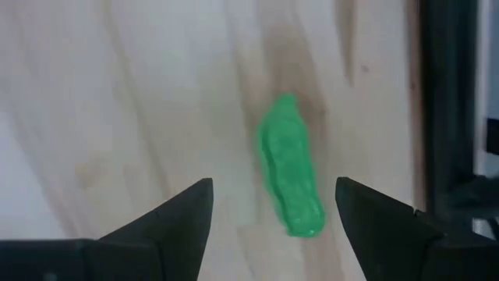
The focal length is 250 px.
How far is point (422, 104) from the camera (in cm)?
16.4
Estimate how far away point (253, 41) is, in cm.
14.6
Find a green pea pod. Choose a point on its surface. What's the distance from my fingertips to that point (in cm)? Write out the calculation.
Where the fingertips would meet: at (274, 185), depth ≈ 10.9 cm
Green pea pod: at (288, 171), depth ≈ 14.8 cm
Forward = object depth - fingertip depth = 14.8 - 10.9 = 3.9 cm
Right of the fingertips ≈ 1.2 cm
Down from the fingertips ≈ -0.1 cm
Straight-line distance = √(forward² + right² + down²) = √(3.9² + 1.2² + (-0.1)²) = 4.1 cm
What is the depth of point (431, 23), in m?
0.144
